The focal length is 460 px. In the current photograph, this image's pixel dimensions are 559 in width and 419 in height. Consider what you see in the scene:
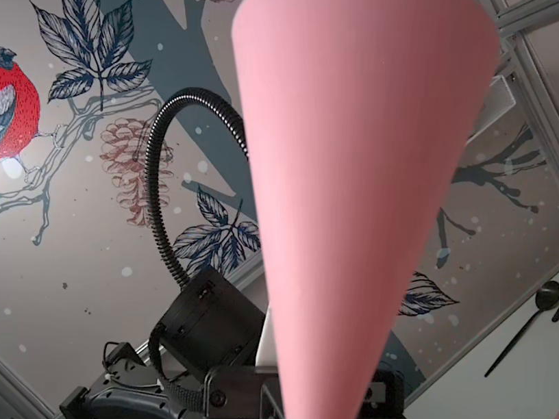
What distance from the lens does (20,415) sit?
0.737m

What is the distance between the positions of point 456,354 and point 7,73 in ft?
2.991

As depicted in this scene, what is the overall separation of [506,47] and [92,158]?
0.737 metres

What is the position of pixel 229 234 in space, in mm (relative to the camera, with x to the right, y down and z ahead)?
(-85, 44, 813)

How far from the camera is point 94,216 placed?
0.770 metres

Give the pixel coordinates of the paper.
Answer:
(351, 177)

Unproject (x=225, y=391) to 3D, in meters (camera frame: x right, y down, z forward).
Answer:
(-0.024, 0.077, 0.202)

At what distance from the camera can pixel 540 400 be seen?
0.639 meters

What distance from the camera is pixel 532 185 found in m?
0.908

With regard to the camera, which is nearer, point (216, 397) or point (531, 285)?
point (216, 397)

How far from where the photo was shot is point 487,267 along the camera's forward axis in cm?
90.6

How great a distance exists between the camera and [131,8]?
76.0cm

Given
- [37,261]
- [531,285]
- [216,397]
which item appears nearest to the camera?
[216,397]

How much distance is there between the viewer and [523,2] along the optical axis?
776 mm

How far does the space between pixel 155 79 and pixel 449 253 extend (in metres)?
0.610

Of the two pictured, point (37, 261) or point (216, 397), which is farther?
point (37, 261)

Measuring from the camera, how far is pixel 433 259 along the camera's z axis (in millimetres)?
887

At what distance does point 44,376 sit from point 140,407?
46.8cm
